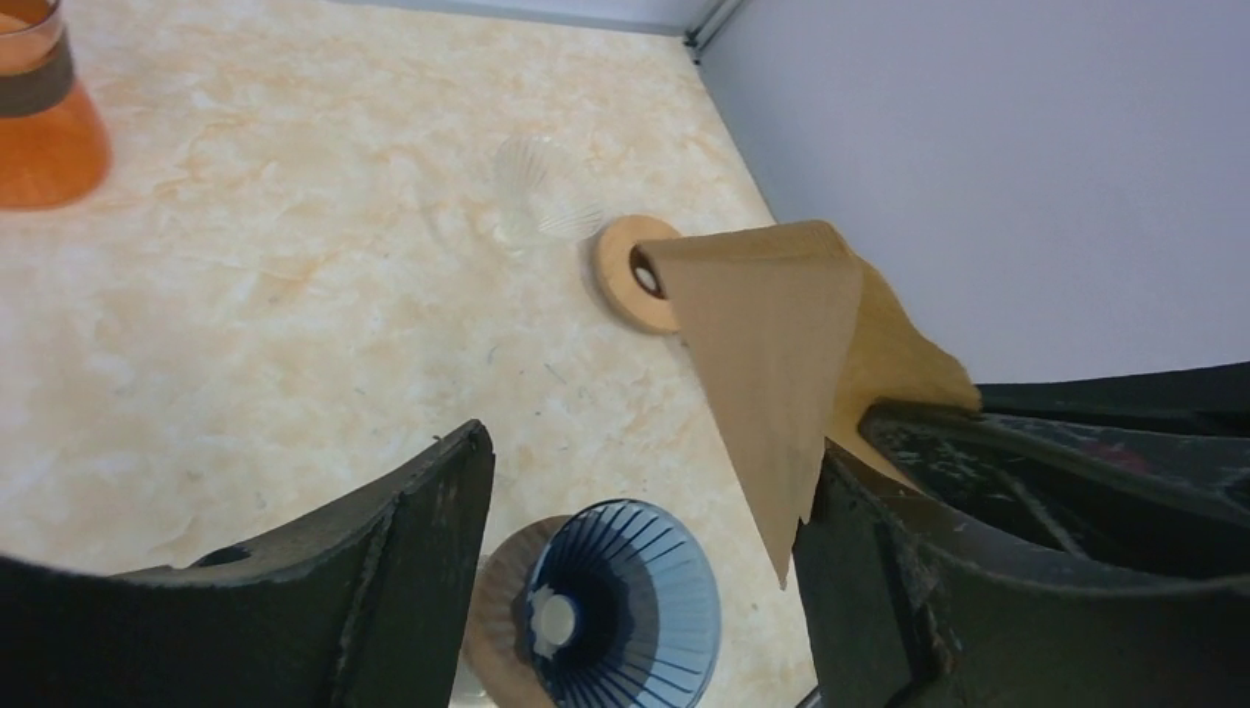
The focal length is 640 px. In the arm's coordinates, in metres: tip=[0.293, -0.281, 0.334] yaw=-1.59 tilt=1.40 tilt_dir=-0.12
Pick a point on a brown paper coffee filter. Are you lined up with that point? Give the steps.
Brown paper coffee filter: pixel (809, 347)
Spot straight below the gripper: (373, 601)
Offset right in the picture ≈ 0.014 m
Offset up in the picture ≈ 0.006 m
Picture right, in the arm's axes = (cos(yaw), sin(yaw)) = (cos(-1.59), sin(-1.59)) = (-0.019, -1.000)
Picture up, in the arm's axes = (-sin(yaw), cos(yaw)) = (1.000, -0.019)
Move = offset right · picture right + offset up · picture up = 0.014 · (-0.019, -1.000) + 0.006 · (1.000, -0.019) = (0.006, -0.014) m
Target = tip + move = (0.293, -0.281) + (0.006, -0.014) = (0.299, -0.295) m
Distance to move = √(0.006² + (-0.014)²) = 0.015 m
Lined up (within 0.02 m)? 0.015 < 0.02, so yes
